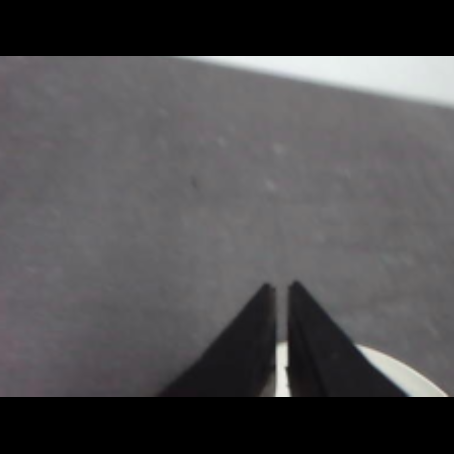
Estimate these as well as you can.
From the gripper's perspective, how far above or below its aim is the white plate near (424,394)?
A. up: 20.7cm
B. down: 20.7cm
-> B. down: 20.7cm
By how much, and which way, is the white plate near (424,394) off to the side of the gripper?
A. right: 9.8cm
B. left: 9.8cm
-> A. right: 9.8cm
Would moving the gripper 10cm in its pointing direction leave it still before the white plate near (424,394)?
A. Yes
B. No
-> A. Yes
